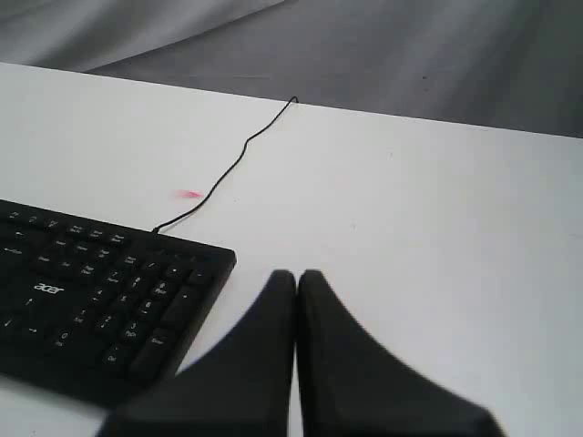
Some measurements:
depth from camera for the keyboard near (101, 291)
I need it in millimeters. I'd say 323 millimeters.
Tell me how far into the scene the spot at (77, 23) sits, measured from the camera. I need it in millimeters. The camera is 1222 millimeters from the spot at (77, 23).
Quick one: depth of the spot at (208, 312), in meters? About 0.339 meters.
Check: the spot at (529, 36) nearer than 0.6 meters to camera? no
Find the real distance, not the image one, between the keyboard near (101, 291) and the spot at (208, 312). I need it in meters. About 0.077 meters.
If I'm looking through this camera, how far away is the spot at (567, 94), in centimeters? The spot at (567, 94) sits about 111.9 centimeters away.
